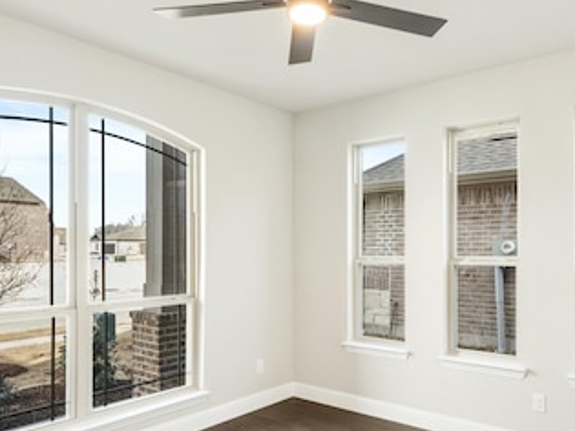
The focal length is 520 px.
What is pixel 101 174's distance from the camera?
370 cm

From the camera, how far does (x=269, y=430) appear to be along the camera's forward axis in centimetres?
397

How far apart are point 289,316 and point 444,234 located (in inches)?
68.4

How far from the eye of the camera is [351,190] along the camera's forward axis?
459 centimetres

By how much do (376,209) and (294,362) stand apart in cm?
167

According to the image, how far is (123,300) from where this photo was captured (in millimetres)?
3758

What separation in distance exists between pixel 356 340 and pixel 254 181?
166 centimetres

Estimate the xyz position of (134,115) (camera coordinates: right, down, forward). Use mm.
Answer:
(-1051, -681, 3805)

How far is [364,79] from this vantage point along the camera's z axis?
4.03 m

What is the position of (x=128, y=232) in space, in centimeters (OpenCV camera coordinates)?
(-111, 14, 383)

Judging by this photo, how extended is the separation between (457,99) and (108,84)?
2.47 m

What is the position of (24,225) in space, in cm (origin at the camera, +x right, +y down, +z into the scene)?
(-159, 7, 334)

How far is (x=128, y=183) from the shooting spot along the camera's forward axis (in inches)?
152

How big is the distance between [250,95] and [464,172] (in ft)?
6.20

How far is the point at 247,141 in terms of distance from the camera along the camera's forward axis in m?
4.60

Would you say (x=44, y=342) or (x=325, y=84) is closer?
(x=44, y=342)

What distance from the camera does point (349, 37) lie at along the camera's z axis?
3274 millimetres

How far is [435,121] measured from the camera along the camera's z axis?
13.2 ft

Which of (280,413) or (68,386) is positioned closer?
(68,386)

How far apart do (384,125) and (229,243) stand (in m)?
1.63

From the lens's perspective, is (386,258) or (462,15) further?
(386,258)

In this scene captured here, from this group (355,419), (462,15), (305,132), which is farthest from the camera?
(305,132)

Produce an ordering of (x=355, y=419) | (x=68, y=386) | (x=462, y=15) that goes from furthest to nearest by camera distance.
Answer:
(x=355, y=419)
(x=68, y=386)
(x=462, y=15)
